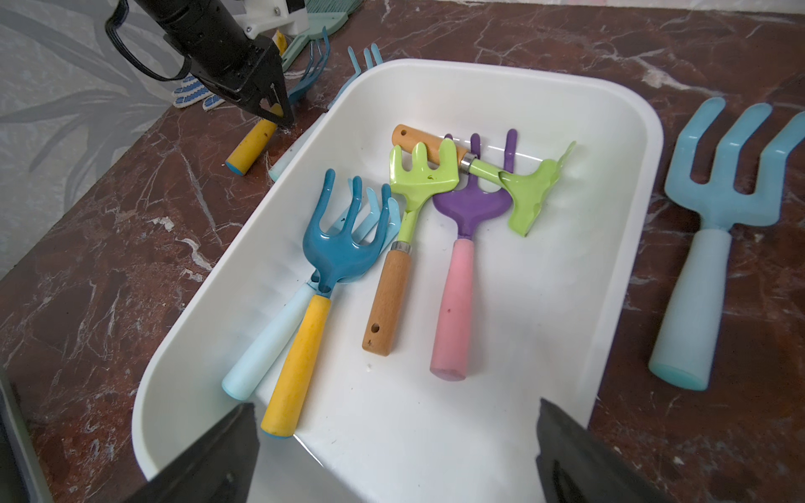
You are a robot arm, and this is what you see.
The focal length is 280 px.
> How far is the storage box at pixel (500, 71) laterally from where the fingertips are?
It's 85 mm right.
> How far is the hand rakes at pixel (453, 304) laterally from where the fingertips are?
It's 43 mm right.
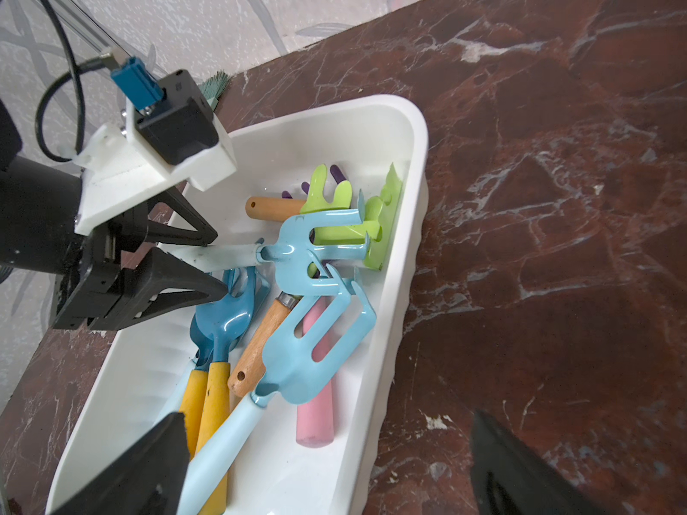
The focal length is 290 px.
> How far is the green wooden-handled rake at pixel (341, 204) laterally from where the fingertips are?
It's 11 mm right.
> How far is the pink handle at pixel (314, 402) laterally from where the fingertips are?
It's 9 mm left.
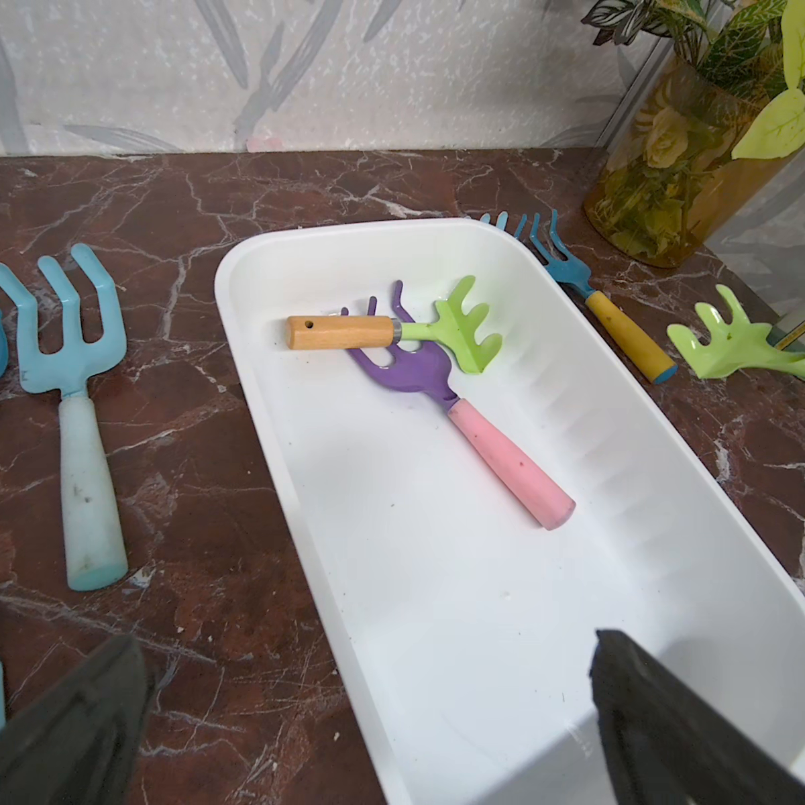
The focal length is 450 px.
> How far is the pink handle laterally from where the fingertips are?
It's 95 mm right.
